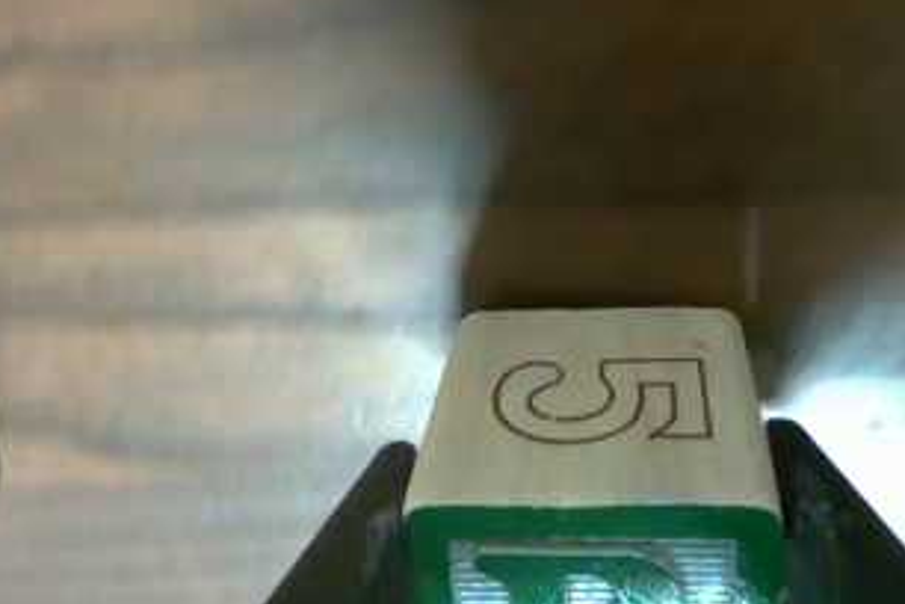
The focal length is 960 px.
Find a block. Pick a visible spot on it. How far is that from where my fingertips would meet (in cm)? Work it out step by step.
Where the fingertips would meet: pixel (568, 520), depth ≈ 9.5 cm
Block: pixel (590, 507), depth ≈ 7.9 cm
Forward = object depth - fingertip depth = 7.9 - 9.5 = -1.6 cm
Right of the fingertips ≈ 0.2 cm
Down from the fingertips ≈ -0.7 cm
Total distance = √(forward² + right² + down²) = √((-1.6)² + 0.2² + (-0.7)²) = 1.8 cm
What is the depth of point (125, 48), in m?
0.103
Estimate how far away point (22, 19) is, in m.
0.104
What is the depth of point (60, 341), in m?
0.119
